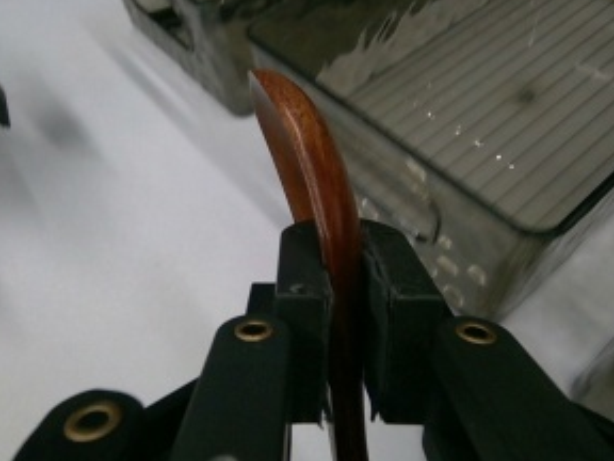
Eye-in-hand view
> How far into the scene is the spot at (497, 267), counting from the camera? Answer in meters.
0.158
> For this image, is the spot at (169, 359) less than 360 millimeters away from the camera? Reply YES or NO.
YES
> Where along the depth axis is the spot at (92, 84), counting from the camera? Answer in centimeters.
32.0
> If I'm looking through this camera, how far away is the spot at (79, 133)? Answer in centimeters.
29.3
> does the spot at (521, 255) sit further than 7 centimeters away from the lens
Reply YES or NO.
YES
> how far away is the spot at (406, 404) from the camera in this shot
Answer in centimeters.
7.3
